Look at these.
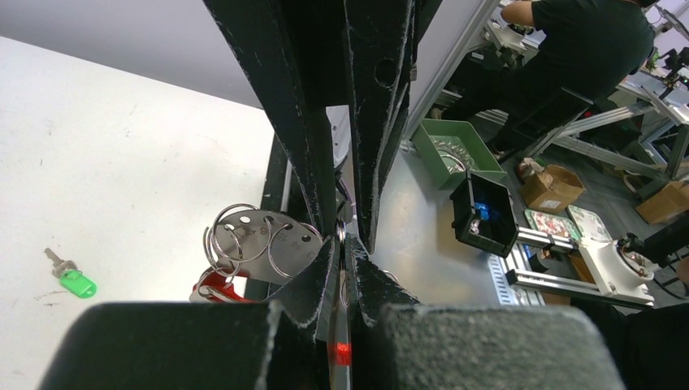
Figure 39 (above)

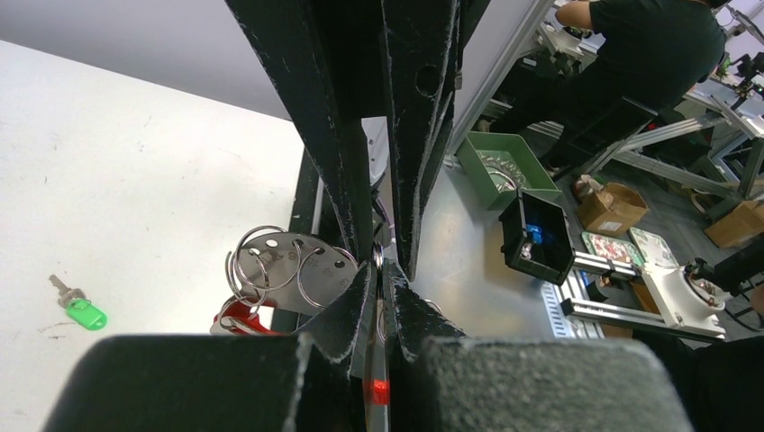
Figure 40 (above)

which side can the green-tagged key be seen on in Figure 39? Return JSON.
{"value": "left"}
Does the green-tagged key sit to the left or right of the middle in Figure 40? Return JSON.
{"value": "left"}
